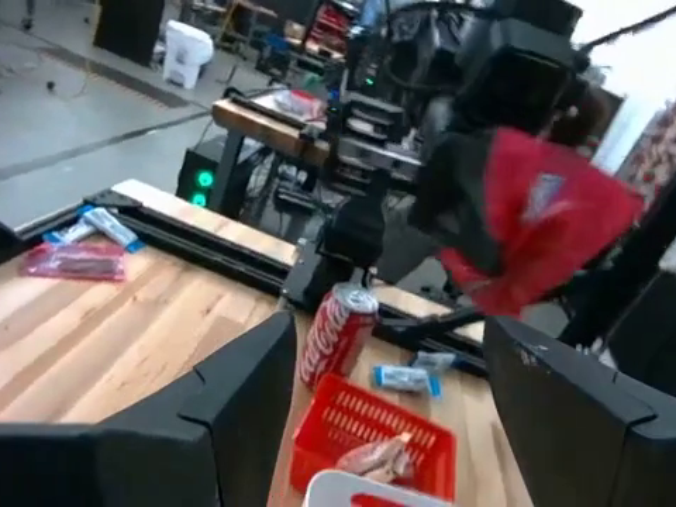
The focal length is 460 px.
Operator: Compared with the jaws, is the red soda can @ (x=342, y=326) on the left or the right?
Robot: left
Operator: Along the gripper's forward direction, how far do the fingertips have left to the red soda can @ (x=342, y=326)?
Robot: 13 in
